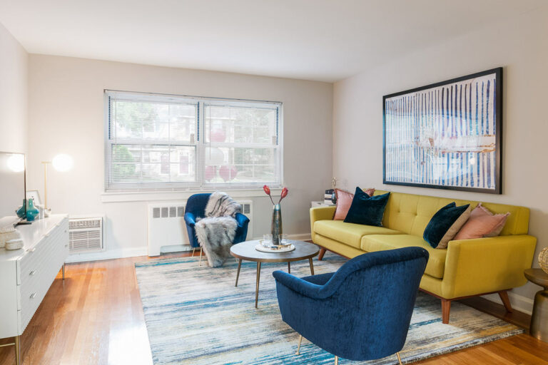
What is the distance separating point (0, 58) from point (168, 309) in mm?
2760

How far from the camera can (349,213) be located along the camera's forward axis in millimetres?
4398

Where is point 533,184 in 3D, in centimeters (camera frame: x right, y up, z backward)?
(216, -1, -303)

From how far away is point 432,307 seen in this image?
3082 mm

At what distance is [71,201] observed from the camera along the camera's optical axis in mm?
4488

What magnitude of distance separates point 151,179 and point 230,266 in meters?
1.66

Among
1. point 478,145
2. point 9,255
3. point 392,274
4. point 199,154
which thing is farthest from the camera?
point 199,154

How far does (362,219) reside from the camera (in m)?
4.27

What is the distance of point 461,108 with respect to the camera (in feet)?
11.9

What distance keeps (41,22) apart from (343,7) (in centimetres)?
273

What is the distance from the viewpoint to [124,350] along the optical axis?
239 cm

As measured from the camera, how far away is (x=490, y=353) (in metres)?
2.37

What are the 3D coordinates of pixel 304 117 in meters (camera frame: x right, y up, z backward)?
(0.47, 1.01, -5.67)

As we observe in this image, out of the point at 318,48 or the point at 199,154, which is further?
the point at 199,154

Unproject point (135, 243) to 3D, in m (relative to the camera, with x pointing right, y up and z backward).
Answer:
(-1.82, -0.80, -4.79)

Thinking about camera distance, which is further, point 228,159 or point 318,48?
point 228,159

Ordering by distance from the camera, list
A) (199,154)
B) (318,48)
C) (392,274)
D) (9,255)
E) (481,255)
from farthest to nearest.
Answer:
(199,154) > (318,48) > (481,255) > (9,255) > (392,274)

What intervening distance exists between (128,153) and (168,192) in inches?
28.6

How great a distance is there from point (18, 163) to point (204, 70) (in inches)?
104

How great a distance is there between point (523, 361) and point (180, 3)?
11.6 ft

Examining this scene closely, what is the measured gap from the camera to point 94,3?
2.95 meters

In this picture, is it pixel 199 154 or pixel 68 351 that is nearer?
pixel 68 351

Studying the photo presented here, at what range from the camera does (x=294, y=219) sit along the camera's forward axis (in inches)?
223
